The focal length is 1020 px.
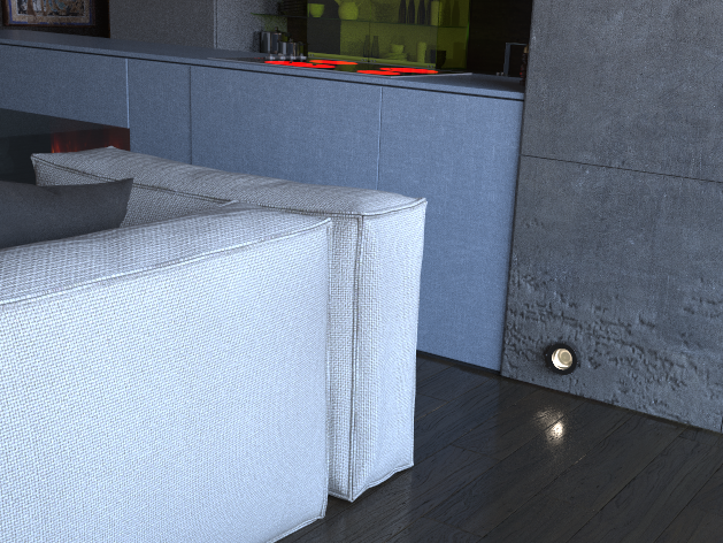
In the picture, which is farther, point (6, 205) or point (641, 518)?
point (641, 518)

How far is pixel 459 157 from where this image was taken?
302cm

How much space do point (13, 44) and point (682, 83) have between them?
2659 millimetres

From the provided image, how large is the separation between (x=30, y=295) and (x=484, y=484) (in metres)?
1.24

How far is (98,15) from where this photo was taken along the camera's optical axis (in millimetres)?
7979

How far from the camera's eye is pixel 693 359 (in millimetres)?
2693

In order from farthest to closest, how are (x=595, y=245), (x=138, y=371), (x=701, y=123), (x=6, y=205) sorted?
(x=595, y=245), (x=701, y=123), (x=6, y=205), (x=138, y=371)

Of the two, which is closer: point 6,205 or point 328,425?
point 6,205

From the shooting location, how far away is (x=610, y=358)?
2836 millimetres

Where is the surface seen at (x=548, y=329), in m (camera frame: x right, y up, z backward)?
(0.54, -0.17, -2.93)

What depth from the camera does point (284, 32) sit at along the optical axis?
6702 mm

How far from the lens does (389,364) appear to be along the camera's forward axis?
7.35 feet

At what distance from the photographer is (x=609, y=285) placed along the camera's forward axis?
280 centimetres

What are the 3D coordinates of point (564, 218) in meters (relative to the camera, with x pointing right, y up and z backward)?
(0.57, 0.15, -2.84)

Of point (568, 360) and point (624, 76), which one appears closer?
point (624, 76)

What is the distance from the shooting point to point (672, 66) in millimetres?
2595

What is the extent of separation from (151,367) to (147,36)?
5.60 metres

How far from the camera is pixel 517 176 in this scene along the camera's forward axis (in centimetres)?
291

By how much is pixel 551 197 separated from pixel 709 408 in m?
0.73

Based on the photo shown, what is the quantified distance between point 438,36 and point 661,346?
3.64 m

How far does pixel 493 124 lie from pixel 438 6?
3.22 m

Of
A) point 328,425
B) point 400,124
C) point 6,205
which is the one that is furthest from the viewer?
point 400,124

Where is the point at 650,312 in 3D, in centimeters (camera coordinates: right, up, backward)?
(79, -11, -274)
